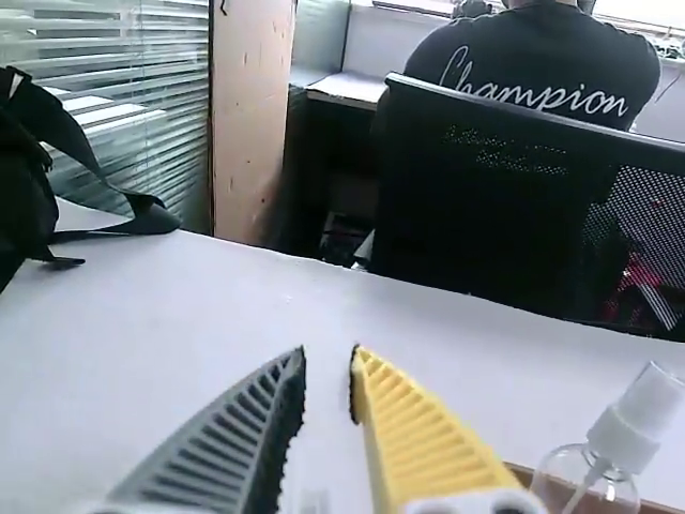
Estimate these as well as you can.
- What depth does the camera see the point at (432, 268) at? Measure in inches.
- Approx. 25.0 inches.
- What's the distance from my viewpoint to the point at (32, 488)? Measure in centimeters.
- Approx. 25.5 centimeters.
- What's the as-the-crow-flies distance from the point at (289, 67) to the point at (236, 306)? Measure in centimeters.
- Approx. 114.6 centimeters.
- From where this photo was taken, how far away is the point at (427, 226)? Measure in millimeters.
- Approx. 602 millimeters.
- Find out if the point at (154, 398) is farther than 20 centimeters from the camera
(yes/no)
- Yes.
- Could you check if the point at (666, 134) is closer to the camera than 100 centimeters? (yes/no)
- No.
